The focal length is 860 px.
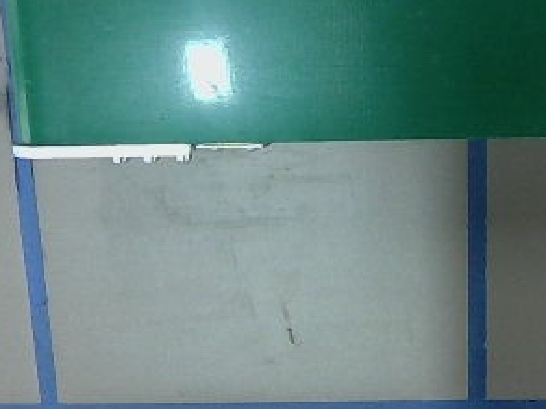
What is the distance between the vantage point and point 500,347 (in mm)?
466

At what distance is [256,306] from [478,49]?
0.649 feet

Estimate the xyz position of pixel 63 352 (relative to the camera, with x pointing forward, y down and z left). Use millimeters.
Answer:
(507, 82, 114)

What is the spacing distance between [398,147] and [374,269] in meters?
0.069

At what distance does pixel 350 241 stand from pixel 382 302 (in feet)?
0.127

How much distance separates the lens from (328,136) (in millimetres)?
380

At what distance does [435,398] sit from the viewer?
1.576ft

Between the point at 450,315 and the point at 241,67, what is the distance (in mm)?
186

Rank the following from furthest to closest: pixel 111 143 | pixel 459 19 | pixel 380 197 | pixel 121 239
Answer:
pixel 121 239, pixel 380 197, pixel 111 143, pixel 459 19

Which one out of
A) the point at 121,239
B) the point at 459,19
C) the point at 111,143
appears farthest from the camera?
the point at 121,239

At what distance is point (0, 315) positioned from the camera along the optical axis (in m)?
0.507

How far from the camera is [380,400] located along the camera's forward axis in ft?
1.594

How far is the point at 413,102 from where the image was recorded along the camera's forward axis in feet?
1.218

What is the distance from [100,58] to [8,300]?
7.00 inches

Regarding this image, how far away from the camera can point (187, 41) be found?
381 millimetres

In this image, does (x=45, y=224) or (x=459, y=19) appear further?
(x=45, y=224)

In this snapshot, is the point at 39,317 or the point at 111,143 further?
the point at 39,317

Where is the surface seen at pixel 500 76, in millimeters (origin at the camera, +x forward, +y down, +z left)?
(363, -56, -99)

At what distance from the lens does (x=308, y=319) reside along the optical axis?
48.0 cm

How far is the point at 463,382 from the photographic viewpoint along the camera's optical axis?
1.559ft

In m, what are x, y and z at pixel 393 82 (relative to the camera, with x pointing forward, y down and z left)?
(0.371, -0.054, -0.052)

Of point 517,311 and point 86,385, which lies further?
point 86,385

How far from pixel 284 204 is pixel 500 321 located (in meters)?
0.134
